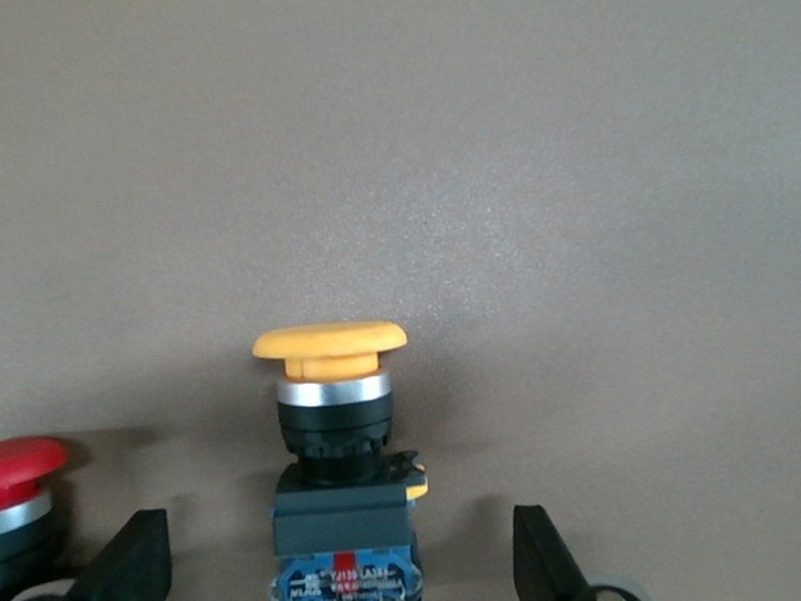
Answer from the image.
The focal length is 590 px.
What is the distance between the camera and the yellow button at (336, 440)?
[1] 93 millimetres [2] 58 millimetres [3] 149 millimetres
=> [3] 149 millimetres
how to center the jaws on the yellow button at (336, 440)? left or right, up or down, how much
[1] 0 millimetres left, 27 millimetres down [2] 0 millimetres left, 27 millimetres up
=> [2] 0 millimetres left, 27 millimetres up
